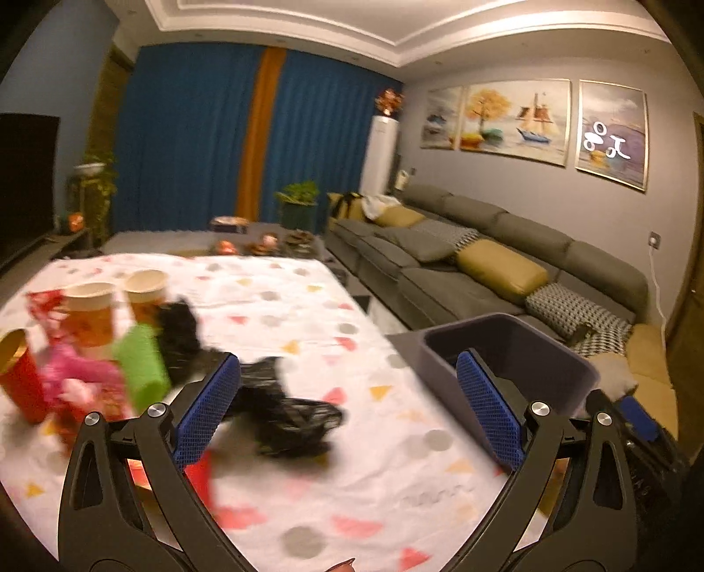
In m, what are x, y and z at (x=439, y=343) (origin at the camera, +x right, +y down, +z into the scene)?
(0.131, 0.094, 0.372)

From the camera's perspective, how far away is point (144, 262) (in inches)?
18.87

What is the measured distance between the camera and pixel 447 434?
0.812ft

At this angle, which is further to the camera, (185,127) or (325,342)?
(185,127)

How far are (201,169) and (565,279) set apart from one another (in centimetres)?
361.0

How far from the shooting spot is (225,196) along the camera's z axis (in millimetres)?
2856

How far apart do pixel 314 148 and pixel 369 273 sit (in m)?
1.979

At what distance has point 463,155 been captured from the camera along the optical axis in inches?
91.36

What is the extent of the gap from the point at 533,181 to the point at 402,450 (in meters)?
2.220

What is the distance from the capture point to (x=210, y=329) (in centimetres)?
34.4

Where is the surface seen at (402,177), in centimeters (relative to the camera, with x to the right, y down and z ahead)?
(67.8, -131.7, 325.3)

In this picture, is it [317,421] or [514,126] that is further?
[514,126]

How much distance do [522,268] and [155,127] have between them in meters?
3.806

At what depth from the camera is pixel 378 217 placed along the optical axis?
103.85 inches

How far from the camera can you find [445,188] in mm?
2612

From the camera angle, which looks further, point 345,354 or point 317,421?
point 345,354

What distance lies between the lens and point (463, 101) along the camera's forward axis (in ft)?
7.194
